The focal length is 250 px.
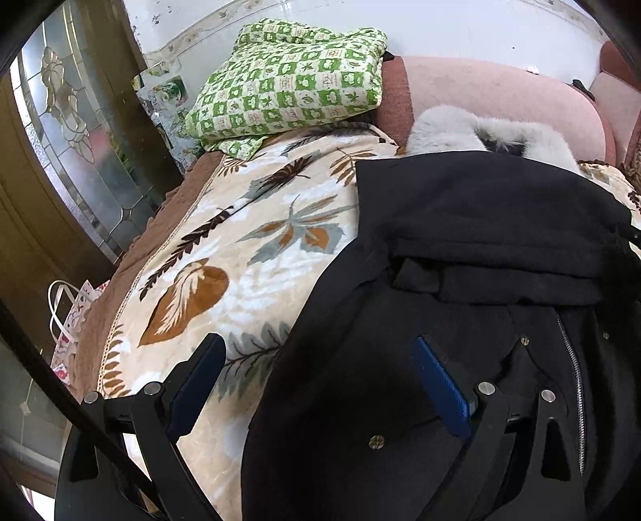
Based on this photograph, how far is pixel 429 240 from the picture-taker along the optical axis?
0.198 metres

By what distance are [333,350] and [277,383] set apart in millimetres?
49

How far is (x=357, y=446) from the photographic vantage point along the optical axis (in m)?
0.125

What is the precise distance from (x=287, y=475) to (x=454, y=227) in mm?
231

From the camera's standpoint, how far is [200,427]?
0.586 feet

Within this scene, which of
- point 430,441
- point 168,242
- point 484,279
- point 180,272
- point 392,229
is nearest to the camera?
point 430,441

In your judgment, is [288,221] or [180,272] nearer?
[180,272]

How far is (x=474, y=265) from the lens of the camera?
18.4cm

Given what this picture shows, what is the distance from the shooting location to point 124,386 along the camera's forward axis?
8.64 inches

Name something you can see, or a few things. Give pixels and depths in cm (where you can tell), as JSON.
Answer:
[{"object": "glass door", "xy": [80, 132]}, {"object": "white fur collar", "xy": [453, 128], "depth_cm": 30.7}, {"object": "large black coat", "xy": [461, 249], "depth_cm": 18.4}, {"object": "green checked folded quilt", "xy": [289, 84], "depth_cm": 41.3}, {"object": "leaf-patterned blanket", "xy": [248, 249], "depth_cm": 33.0}, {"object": "paper bag", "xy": [68, 317]}]

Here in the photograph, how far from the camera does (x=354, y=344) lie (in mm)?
176

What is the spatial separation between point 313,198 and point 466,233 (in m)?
0.259

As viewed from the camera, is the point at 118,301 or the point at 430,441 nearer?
the point at 430,441

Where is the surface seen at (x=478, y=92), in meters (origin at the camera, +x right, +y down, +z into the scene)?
(0.367, -0.404, 0.371)

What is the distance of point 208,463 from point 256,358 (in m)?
0.119

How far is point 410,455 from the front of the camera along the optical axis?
11.4 cm

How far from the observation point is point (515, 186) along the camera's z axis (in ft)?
0.515

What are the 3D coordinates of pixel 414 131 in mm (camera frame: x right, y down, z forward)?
(163, -234, 356)
